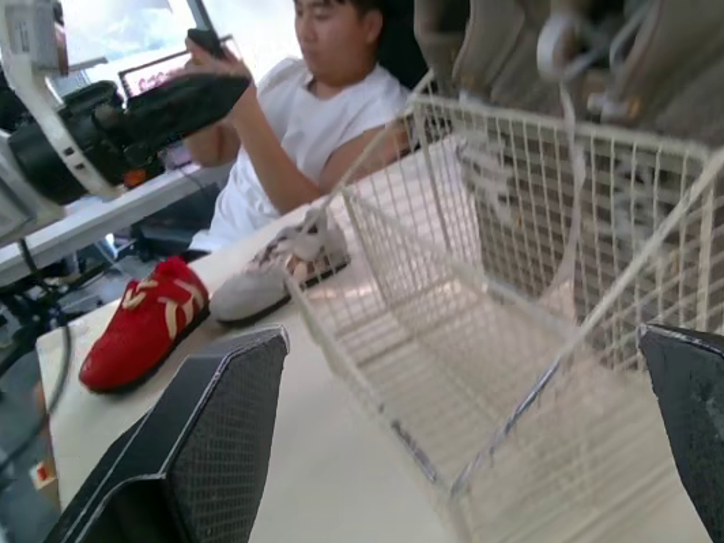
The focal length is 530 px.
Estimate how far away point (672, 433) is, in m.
0.089
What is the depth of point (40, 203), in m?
0.336
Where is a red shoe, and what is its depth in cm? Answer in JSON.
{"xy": [161, 309], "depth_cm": 52.2}
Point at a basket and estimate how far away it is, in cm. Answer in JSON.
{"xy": [475, 323], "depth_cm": 44.8}
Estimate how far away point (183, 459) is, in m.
0.062
